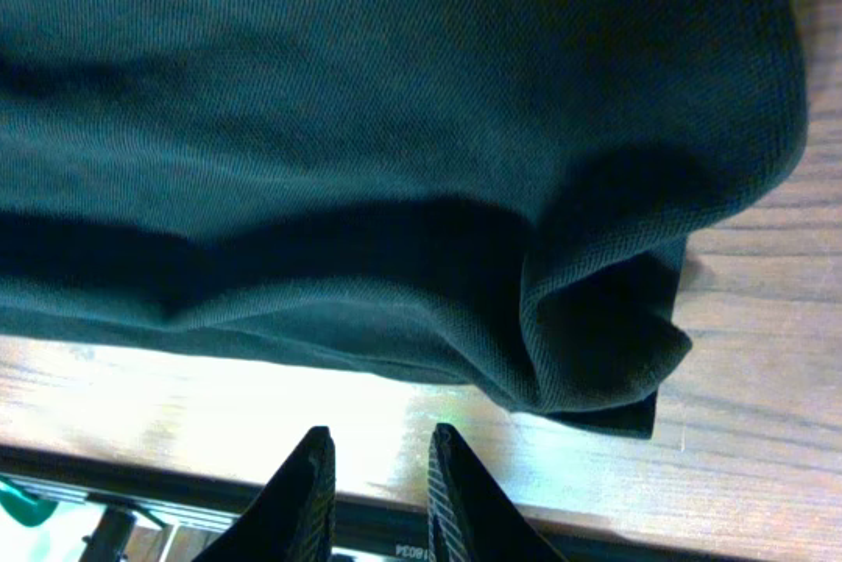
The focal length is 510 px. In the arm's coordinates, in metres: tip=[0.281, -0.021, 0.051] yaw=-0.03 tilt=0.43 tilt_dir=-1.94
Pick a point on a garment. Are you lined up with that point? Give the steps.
Garment: at (389, 188)
Where the gripper would land: (408, 296)
Offset right in the picture ≈ -0.008 m
Offset up in the picture ≈ 0.017 m
Picture right, in the arm's axes = (cos(yaw), sin(yaw)) = (cos(-0.03), sin(-0.03)) = (1.000, -0.030)
Picture up, in the arm's axes = (-sin(yaw), cos(yaw)) = (0.030, 1.000)
Move = offset right × picture right + offset up × picture up = -0.008 × (1.000, -0.030) + 0.017 × (0.030, 1.000) = (-0.007, 0.017) m
Goal = tip + move = (0.281, -0.021) + (-0.007, 0.017) = (0.274, -0.004) m
Length of the move = √((-0.007)² + 0.017²) = 0.018 m
Lined up (within 0.02 m)? 0.018 < 0.02, so yes
